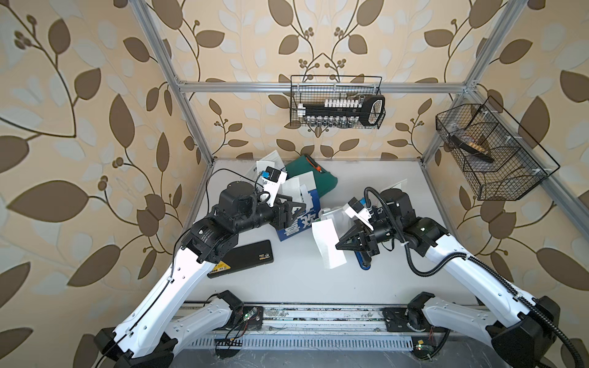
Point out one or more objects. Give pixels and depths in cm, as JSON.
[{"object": "dark object in right basket", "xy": [483, 156], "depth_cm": 77.6}, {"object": "orange black utility knife", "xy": [308, 157], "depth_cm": 110.2}, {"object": "black tool set in basket", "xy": [369, 109], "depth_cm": 85.6}]
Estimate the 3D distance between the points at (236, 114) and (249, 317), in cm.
82.8
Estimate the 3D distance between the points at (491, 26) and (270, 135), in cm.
94.4
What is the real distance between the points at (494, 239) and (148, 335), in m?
1.058
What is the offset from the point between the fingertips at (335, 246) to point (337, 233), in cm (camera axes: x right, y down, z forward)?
0.5, -3.9, -0.8
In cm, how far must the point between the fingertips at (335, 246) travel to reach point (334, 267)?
6.2
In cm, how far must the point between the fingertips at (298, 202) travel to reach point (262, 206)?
12.6
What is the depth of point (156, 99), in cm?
84.5
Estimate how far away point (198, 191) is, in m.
1.163
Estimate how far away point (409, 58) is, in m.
0.857
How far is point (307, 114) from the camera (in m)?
0.872
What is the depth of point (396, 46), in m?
0.833
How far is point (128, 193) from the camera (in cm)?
71.1
